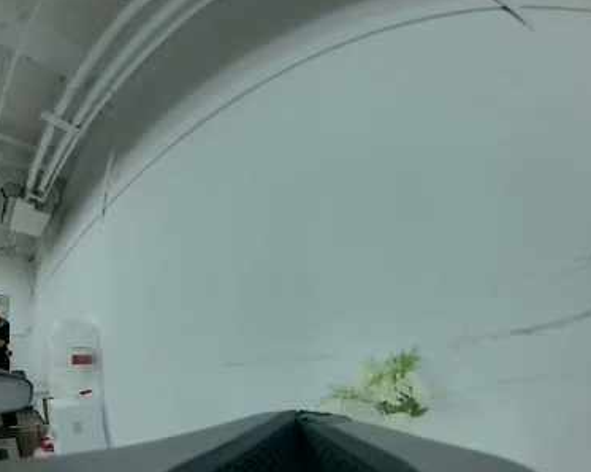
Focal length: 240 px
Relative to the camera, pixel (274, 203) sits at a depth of 761mm.
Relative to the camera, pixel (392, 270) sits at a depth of 527mm.
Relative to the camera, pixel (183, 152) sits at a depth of 1195mm.
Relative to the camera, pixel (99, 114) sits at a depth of 2507mm.
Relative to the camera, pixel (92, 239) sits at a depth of 1645mm.
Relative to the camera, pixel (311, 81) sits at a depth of 903mm.
